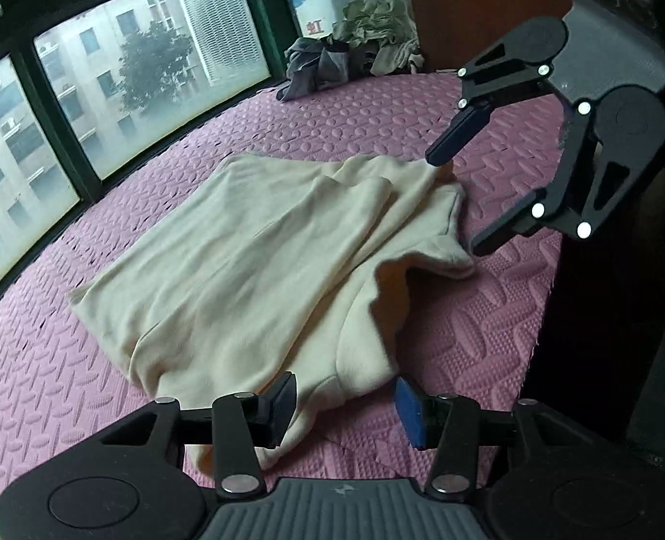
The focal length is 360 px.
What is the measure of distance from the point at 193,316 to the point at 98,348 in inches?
5.23

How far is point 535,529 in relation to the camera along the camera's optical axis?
39 millimetres

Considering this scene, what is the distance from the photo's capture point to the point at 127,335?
252mm

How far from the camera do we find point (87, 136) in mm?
592

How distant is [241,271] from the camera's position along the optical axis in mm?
248

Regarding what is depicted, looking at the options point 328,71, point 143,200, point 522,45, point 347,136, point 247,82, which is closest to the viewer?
point 522,45

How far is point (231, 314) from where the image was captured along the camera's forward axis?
0.728 feet

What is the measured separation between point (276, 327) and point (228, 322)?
0.111 ft

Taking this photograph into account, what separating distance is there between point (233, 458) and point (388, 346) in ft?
0.368

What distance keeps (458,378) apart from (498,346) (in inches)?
1.13

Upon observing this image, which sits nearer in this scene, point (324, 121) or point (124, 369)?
point (124, 369)

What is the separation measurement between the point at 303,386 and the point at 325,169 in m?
0.237

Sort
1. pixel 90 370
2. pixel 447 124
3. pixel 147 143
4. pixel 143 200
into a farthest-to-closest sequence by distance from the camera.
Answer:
pixel 147 143, pixel 143 200, pixel 447 124, pixel 90 370

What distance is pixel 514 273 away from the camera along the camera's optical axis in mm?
205

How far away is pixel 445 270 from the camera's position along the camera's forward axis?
0.204 meters

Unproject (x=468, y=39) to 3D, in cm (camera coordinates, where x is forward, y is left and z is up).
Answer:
(53.2, -24.4, 43.1)

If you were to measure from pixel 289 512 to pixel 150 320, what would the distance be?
10.06 inches

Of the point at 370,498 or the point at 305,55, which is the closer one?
the point at 370,498

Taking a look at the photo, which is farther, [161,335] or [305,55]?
[305,55]

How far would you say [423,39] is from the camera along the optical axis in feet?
1.904

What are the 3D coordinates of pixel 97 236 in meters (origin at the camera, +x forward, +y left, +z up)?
(0.462, 0.356, 0.056)

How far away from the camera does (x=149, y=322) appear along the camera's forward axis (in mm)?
262

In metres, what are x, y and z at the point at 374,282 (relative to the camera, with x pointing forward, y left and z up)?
(0.180, -0.021, -0.006)
